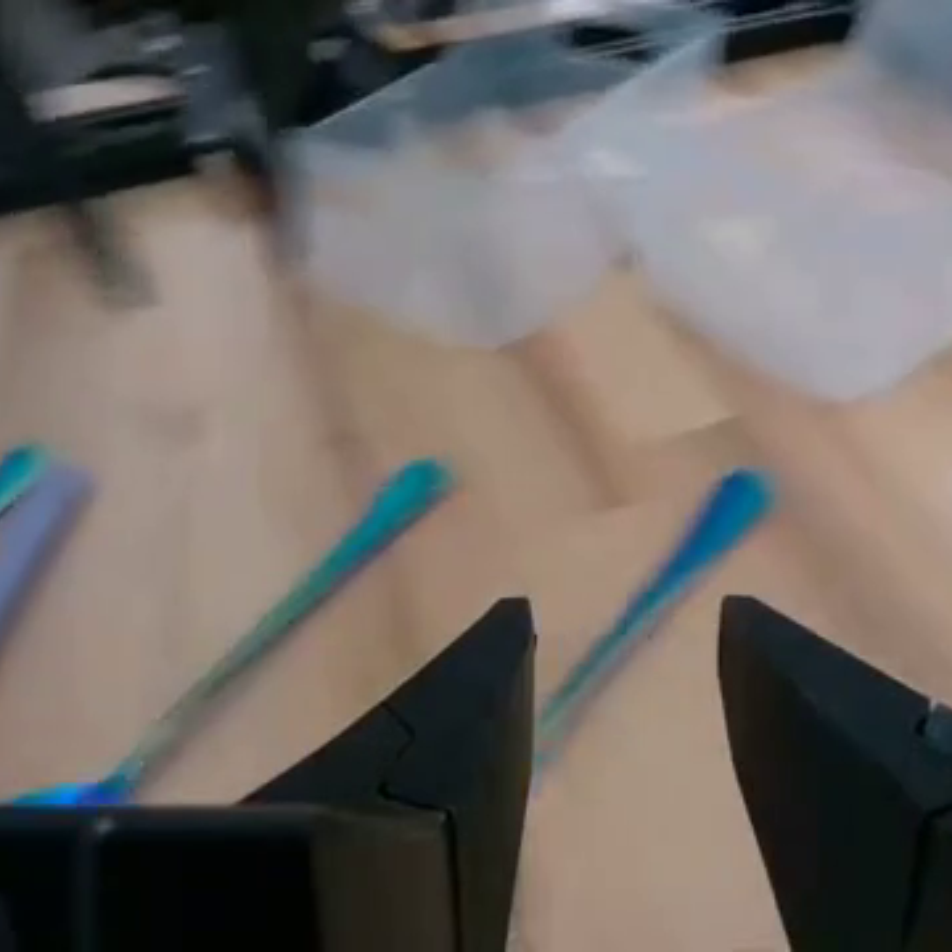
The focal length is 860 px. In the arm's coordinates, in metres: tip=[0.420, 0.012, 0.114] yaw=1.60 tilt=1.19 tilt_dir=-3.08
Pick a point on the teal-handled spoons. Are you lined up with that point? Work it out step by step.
Teal-handled spoons: pixel (659, 583)
Spot straight below the gripper: below the image
Gap right in the image ≈ 0.012 m
Gap up in the image ≈ 0.111 m
Image right, in the arm's axes = (cos(yaw), sin(yaw)) = (cos(1.60), sin(1.60)) = (-0.029, 1.000)
Image up, in the arm's axes = (-sin(yaw), cos(yaw)) = (-1.000, -0.029)
Move = gap right * image right + gap up * image up = 0.012 * (-0.029, 1.000) + 0.111 * (-1.000, -0.029) = (-0.111, 0.009) m
Goal = tip + move = (0.420, 0.012) + (-0.111, 0.009) = (0.309, 0.021) m
Length of the move = sqrt((-0.111)^2 + 0.009^2) = 0.111 m
Lined up (within 0.02 m)? 0.111 >= 0.02, so no
